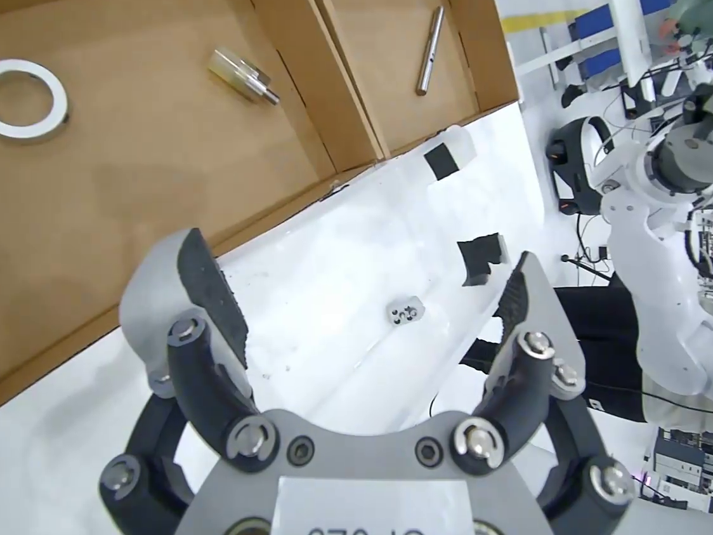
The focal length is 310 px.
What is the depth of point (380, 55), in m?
0.36
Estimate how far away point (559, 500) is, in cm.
6.3
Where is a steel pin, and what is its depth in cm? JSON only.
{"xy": [429, 49], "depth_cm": 40.6}
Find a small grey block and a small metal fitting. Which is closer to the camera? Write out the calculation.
Small grey block: at (406, 311), depth ≈ 35.1 cm
Small metal fitting: at (243, 75), depth ≈ 24.6 cm
Depths: 24.6 < 35.1
Answer: small metal fitting
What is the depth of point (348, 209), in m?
0.33
